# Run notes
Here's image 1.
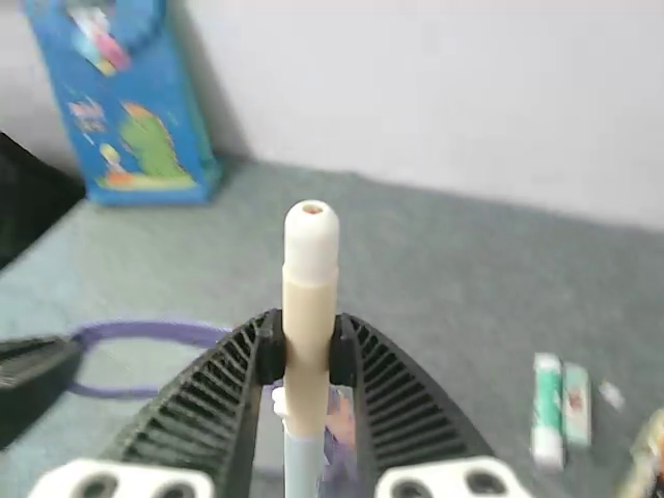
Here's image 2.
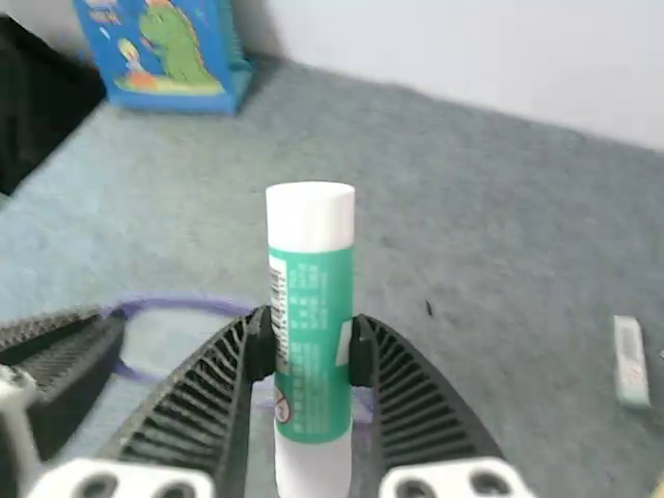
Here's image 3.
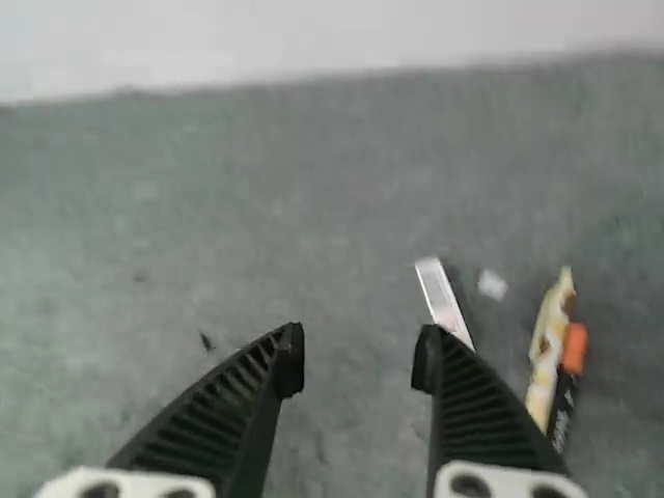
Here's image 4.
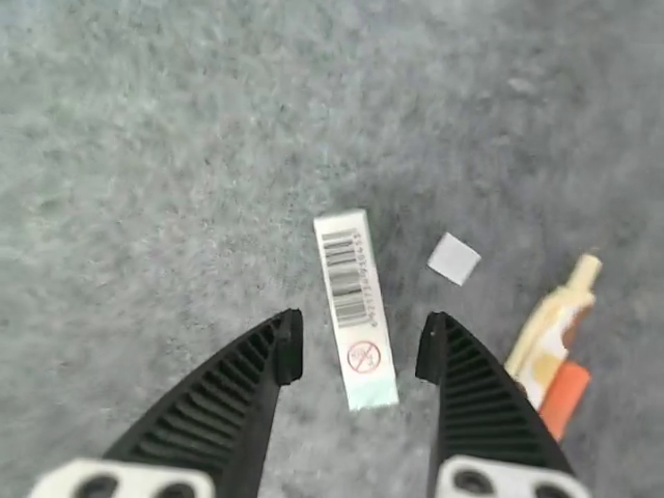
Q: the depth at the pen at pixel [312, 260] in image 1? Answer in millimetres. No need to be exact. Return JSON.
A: {"answer_mm": 113}
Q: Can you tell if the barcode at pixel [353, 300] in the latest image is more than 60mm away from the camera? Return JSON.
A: {"answer": true}
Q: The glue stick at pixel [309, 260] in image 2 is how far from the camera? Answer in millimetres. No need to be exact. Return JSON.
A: {"answer_mm": 118}
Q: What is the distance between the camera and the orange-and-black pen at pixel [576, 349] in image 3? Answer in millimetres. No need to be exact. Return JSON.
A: {"answer_mm": 241}
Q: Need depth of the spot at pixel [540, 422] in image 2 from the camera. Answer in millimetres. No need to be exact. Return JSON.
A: {"answer_mm": 338}
